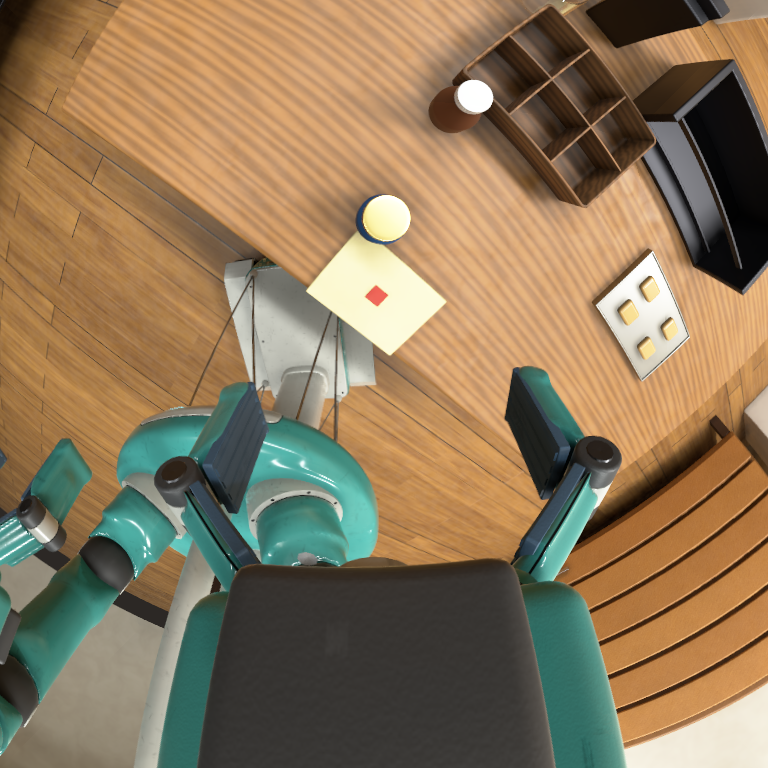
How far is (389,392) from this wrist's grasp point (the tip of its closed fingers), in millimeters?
1471

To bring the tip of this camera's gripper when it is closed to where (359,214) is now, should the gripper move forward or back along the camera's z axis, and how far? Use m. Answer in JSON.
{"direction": "forward", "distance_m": 0.238}

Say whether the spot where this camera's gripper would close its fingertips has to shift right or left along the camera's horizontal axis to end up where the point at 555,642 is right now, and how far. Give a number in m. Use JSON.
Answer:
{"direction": "right", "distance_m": 0.025}

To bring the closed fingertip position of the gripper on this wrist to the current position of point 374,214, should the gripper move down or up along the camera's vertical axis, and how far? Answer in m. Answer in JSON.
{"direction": "up", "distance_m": 0.183}

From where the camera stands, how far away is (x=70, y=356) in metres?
1.46

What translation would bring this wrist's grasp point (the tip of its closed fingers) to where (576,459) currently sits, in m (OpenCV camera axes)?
(0.053, 0.015, -0.047)

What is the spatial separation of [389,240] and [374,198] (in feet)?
0.16

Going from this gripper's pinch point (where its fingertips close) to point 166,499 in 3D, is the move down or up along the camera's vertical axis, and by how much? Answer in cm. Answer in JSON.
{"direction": "down", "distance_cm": 2.7}

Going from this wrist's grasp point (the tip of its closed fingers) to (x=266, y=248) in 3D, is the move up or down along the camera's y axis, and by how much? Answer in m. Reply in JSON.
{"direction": "up", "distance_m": 0.192}

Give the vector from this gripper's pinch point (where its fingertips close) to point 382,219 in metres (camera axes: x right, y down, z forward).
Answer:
(-0.002, -0.178, 0.216)

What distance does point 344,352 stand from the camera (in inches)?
49.92

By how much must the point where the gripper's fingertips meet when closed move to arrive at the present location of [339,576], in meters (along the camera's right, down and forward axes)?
(-0.005, 0.014, -0.103)

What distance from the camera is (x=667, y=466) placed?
6.620ft

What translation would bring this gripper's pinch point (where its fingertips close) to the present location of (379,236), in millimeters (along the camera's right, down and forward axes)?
(-5, -161, 223)

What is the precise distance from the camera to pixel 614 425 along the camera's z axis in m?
0.65

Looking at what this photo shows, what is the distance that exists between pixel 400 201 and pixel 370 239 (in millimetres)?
59

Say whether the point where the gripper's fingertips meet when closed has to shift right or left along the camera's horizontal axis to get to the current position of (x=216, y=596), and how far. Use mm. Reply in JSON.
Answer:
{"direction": "left", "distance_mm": 29}

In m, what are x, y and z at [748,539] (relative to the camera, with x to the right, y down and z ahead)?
(2.064, 0.880, 1.152)

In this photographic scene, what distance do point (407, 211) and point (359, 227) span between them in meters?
0.06

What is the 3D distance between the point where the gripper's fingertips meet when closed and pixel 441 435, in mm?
1665
